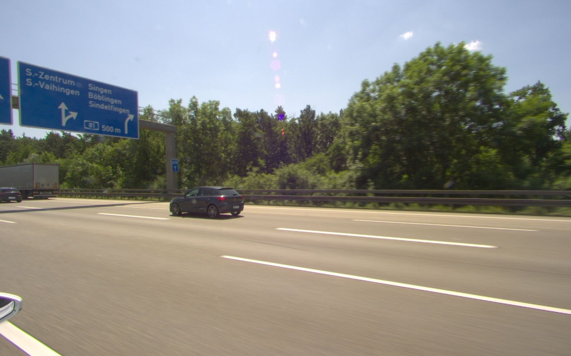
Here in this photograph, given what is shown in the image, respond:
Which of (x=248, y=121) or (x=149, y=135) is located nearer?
(x=248, y=121)

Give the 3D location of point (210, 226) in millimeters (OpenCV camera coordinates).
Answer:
(-2750, 1704, 10892)

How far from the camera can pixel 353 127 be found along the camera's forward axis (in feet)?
89.7

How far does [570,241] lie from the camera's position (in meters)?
7.82

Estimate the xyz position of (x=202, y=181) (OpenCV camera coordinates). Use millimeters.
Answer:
(-9322, 387, 33530)

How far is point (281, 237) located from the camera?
27.9ft

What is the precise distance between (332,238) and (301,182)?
19.7 m

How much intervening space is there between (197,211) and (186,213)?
2.29 metres

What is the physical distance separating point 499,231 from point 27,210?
23285 millimetres

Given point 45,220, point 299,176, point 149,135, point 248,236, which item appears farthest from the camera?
point 149,135

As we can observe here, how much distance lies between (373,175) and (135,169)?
3743 cm

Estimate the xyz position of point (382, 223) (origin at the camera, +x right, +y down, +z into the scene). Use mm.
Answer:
(3782, 1692, 11587)

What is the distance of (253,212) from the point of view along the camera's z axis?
44.0 feet

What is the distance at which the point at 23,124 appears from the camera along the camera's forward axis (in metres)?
20.4

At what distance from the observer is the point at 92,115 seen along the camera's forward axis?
79.0 feet

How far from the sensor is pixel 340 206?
19.6m

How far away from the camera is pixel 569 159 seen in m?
18.4

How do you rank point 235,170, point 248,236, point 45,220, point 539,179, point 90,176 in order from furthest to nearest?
1. point 90,176
2. point 235,170
3. point 539,179
4. point 45,220
5. point 248,236

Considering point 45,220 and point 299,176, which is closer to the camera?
point 45,220

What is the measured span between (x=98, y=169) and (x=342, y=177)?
1553 inches

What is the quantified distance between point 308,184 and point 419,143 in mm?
10619

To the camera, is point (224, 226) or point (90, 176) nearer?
point (224, 226)

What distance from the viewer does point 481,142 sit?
26360mm
